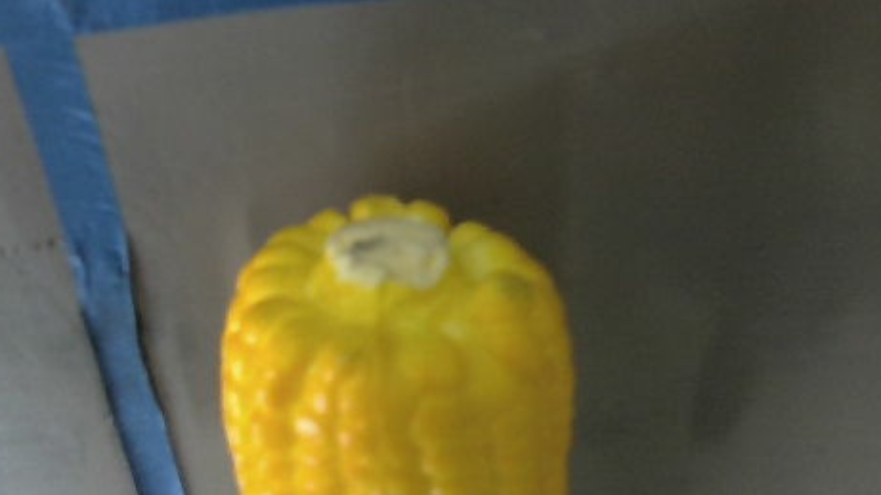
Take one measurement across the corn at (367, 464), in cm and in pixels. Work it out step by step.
Real size ≈ 4.8 cm
Edges: (234, 464), (566, 464)
Apparent size = 566 − 234 = 332 px
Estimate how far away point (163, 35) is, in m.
0.127
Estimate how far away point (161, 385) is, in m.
0.161
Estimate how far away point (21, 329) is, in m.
0.152
